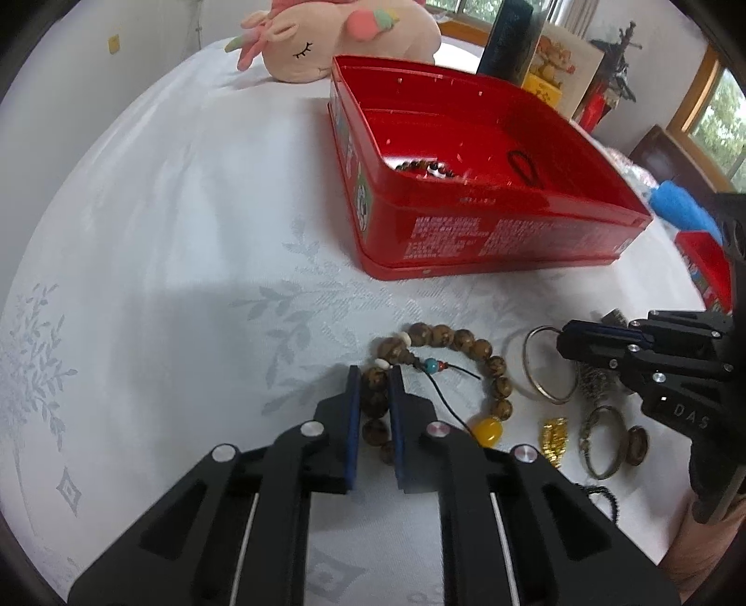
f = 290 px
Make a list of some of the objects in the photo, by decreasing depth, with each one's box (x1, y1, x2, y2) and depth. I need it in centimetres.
1. red metal box: [330, 55, 651, 280], 20.7 cm
2. brown oval bead: [408, 323, 432, 347], 13.8 cm
3. brown oval bead: [431, 324, 455, 347], 13.8 cm
4. brown oval bead: [451, 329, 475, 354], 13.7 cm
5. brown oval bead: [470, 339, 493, 361], 13.6 cm
6. brown oval bead: [485, 356, 507, 379], 13.4 cm
7. brown oval bead: [377, 337, 406, 364], 13.0 cm
8. brown oval bead: [492, 376, 513, 399], 12.9 cm
9. brown oval bead: [490, 399, 513, 421], 12.3 cm
10. brown oval bead: [363, 366, 387, 392], 12.3 cm
11. gold charm: [540, 418, 568, 468], 12.1 cm
12. brown oval bead: [360, 389, 389, 419], 12.1 cm
13. brown oval bead: [361, 419, 389, 447], 11.6 cm
14. brown oval bead: [380, 441, 395, 466], 11.3 cm

